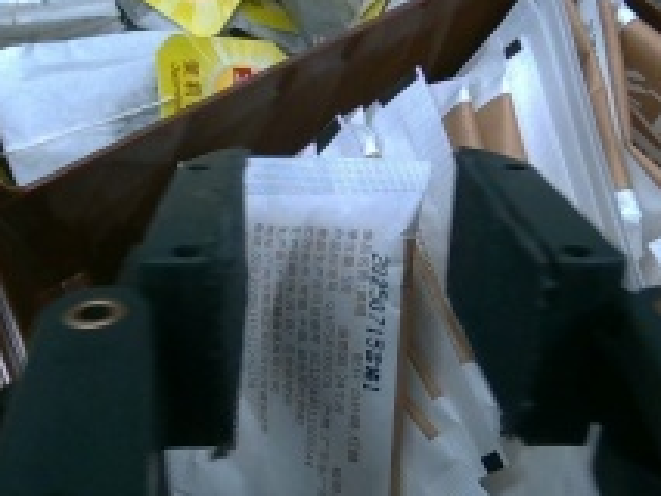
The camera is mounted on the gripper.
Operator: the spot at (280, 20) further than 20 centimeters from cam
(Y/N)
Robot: N
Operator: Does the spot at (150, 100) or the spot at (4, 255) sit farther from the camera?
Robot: The spot at (150, 100)
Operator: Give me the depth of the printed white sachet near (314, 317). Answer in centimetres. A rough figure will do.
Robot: Roughly 11 centimeters
